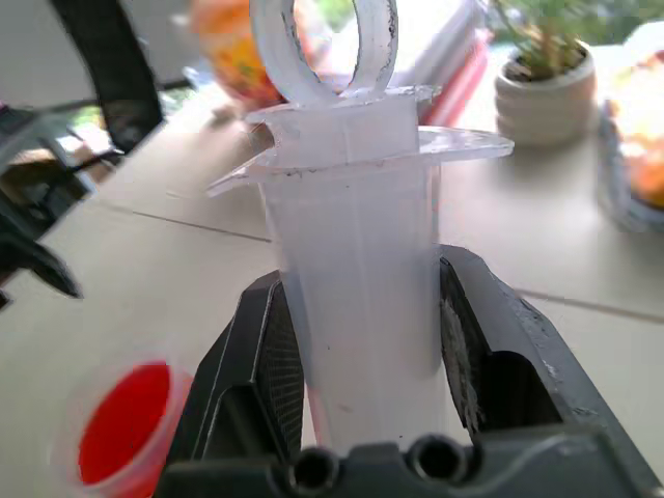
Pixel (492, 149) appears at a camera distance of 71 millimeters.
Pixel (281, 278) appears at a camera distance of 86 millimeters.
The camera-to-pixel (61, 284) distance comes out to 223 millimeters.
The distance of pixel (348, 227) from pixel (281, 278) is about 21 millimeters.
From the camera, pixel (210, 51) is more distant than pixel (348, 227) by 439 millimeters.
